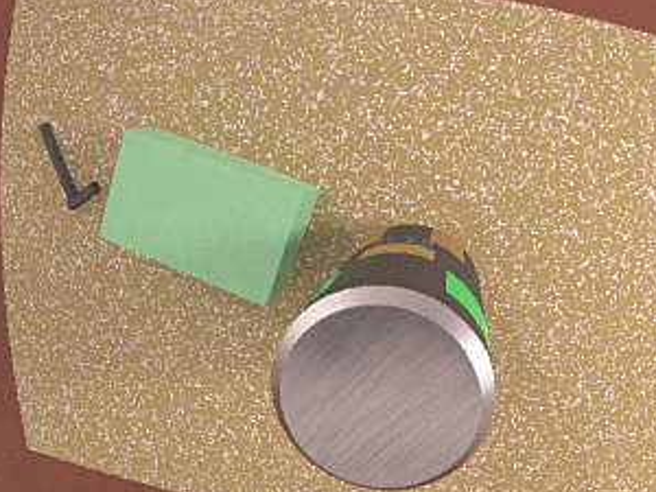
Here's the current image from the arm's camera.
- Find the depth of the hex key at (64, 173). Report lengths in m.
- 0.293m
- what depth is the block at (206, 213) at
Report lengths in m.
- 0.250m
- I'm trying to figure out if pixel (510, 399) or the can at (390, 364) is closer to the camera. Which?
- the can at (390, 364)
